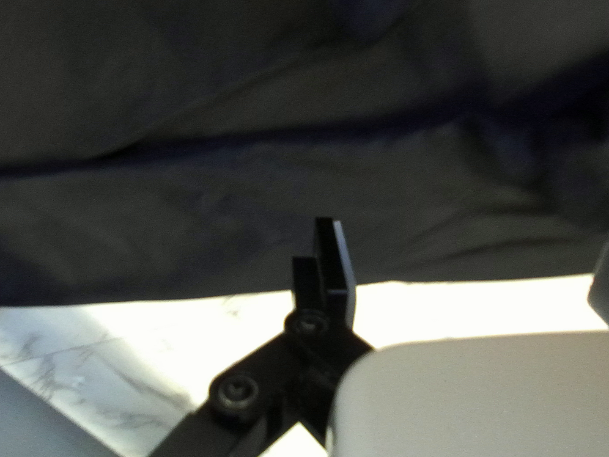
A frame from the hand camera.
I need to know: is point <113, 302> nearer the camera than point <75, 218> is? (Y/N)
N.

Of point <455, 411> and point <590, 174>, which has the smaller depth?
Point <455, 411>.

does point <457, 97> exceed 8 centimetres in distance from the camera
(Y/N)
Y.

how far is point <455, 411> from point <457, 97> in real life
About 14.1 centimetres.

